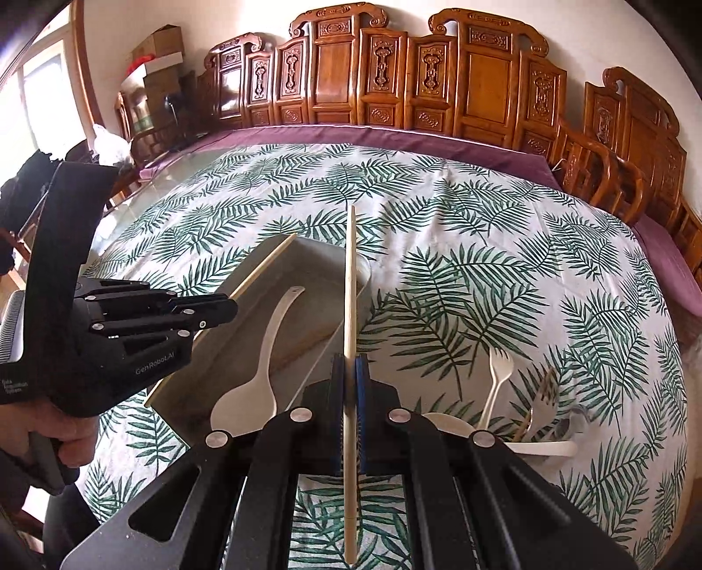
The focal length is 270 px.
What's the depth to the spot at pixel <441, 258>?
309 mm
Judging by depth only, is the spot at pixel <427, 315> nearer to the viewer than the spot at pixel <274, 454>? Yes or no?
no
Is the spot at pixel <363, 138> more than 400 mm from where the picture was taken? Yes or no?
yes
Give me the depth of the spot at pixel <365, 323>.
257 mm
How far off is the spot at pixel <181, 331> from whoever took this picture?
127 mm
